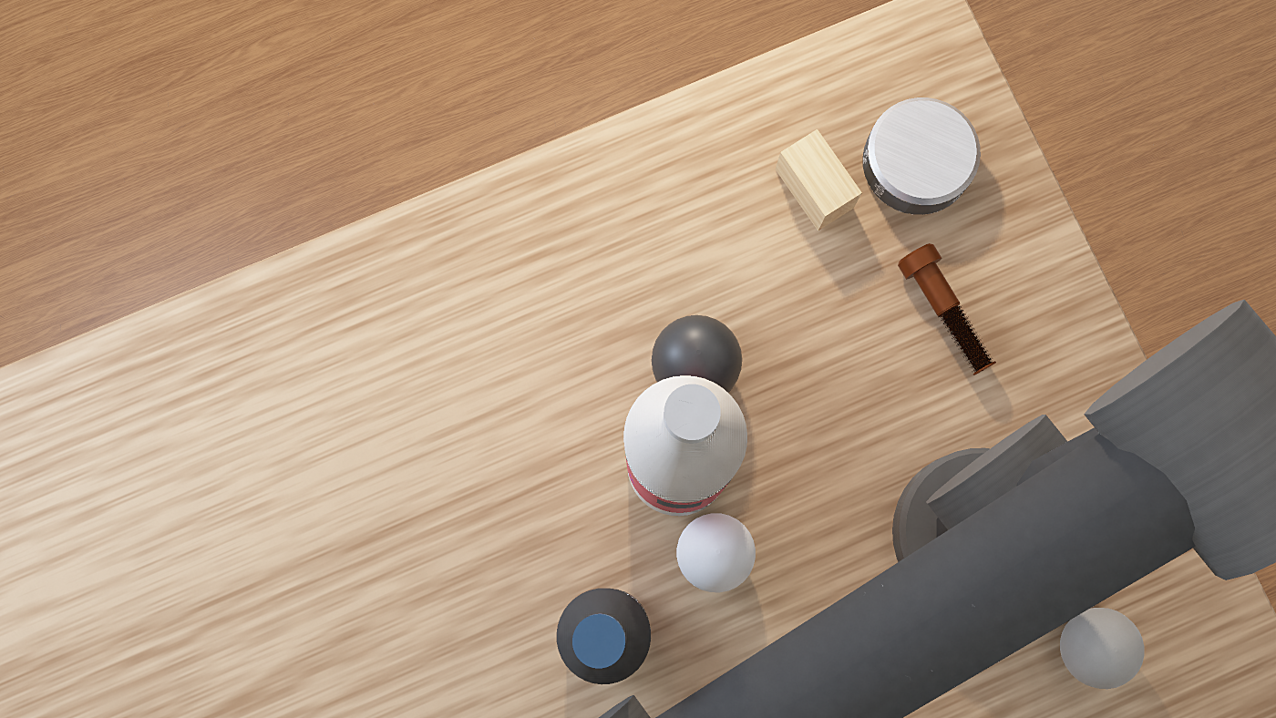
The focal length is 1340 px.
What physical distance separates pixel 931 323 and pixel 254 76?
3.671 feet

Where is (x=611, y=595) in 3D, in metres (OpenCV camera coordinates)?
(-0.017, 0.148, 0.842)

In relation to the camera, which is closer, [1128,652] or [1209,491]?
[1209,491]

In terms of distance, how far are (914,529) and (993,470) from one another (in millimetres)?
174

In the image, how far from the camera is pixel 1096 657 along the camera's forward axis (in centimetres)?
92.8

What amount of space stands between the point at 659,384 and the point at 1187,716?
0.480m

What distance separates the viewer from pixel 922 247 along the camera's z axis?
3.292 feet

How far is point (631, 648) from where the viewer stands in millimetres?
818

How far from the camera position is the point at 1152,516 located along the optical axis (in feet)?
2.106

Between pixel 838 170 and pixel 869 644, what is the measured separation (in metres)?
0.417

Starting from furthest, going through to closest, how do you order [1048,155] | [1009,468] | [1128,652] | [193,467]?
[1048,155] → [193,467] → [1128,652] → [1009,468]

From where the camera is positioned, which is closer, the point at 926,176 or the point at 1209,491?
the point at 1209,491

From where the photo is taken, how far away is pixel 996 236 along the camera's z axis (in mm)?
1035

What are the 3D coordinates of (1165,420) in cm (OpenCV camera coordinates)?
(24.6, 2.9, 62.6)

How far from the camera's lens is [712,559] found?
0.938 metres

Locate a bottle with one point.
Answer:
(603, 635)

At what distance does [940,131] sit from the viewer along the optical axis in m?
1.013

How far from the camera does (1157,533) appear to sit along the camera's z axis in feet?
2.117
